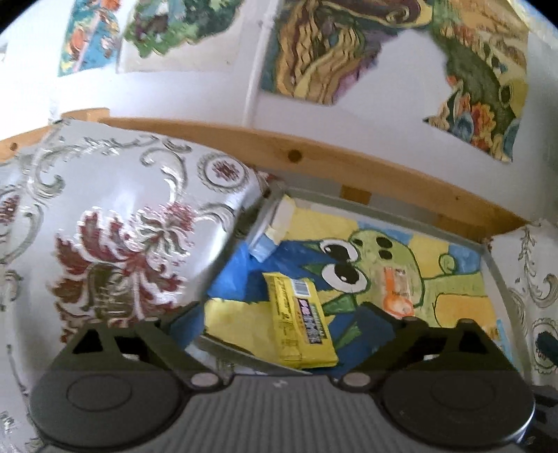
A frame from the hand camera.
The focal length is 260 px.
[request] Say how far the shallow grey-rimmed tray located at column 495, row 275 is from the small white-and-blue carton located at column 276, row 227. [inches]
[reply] Approx. 13.1 inches.
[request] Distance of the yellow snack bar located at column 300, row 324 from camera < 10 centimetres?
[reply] No.
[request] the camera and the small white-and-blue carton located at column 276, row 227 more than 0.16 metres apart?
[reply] Yes.
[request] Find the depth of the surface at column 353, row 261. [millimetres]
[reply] Approx. 309 millimetres.
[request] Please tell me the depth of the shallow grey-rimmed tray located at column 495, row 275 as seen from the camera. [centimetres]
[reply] Approx. 28.1 centimetres.
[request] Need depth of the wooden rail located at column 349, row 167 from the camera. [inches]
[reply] Approx. 14.3 inches.
